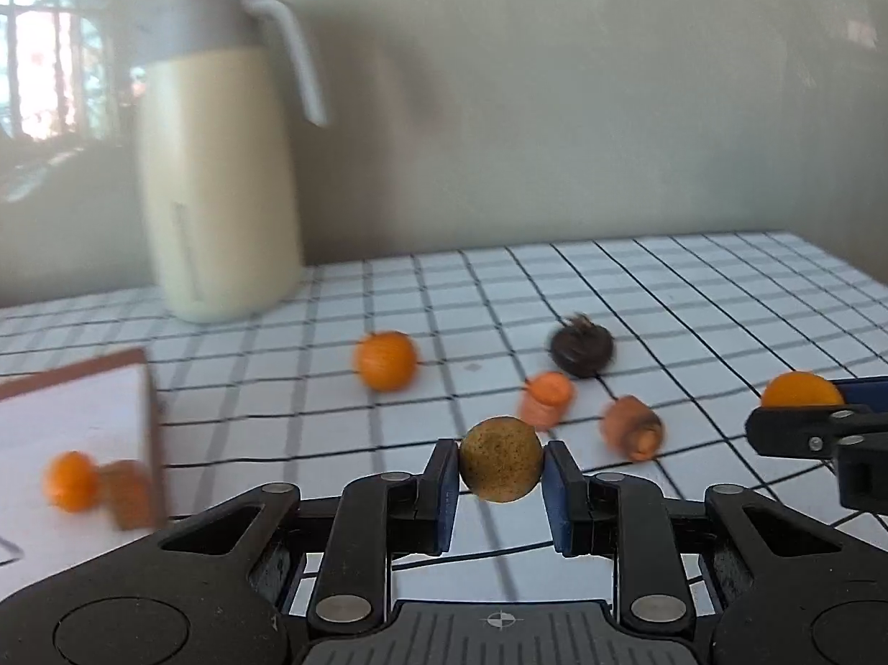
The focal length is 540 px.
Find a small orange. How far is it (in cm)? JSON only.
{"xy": [71, 480], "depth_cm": 20.1}
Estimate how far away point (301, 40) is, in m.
0.34
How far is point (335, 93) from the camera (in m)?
0.47
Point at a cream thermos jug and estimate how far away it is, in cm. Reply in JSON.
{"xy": [222, 188], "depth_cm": 35.9}
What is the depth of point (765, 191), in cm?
62.9
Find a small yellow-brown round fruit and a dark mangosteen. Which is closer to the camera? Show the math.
Small yellow-brown round fruit: pixel (500, 459), depth ≈ 13.8 cm
Dark mangosteen: pixel (579, 347), depth ≈ 33.5 cm
Comparison: 13.8 < 33.5
Answer: small yellow-brown round fruit
